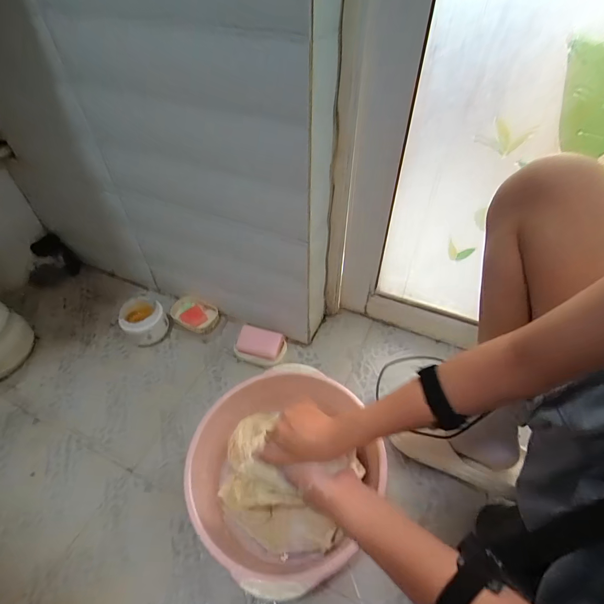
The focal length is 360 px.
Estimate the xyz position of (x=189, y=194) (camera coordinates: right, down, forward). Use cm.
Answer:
(-23.0, -21.9, 72.8)

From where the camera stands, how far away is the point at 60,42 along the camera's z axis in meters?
0.571

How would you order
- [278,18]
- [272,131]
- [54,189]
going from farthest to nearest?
[54,189]
[272,131]
[278,18]

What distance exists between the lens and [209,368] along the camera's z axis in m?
0.842

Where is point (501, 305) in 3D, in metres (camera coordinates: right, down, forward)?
(0.274, 0.005, 0.489)

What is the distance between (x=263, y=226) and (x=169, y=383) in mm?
435

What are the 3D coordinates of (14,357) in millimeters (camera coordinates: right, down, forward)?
(-680, 132, 844)

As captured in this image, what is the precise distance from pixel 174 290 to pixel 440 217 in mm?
706

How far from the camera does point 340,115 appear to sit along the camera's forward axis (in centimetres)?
61.3

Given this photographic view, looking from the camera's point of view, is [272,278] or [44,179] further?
[44,179]

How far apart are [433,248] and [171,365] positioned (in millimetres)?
662

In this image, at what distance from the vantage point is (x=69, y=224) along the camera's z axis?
1012 mm

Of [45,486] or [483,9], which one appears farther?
[45,486]

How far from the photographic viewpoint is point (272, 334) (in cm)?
86.9

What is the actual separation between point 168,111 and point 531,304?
0.629 m

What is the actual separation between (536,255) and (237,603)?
25.47 inches

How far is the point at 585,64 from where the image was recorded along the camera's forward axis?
1.468 ft

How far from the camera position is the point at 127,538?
1.965 ft

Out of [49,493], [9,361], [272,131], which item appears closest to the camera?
[272,131]

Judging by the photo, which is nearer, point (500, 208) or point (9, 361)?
point (500, 208)

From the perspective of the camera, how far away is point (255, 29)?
0.437 meters

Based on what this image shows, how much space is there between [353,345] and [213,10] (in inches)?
27.15

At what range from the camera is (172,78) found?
1.806 feet
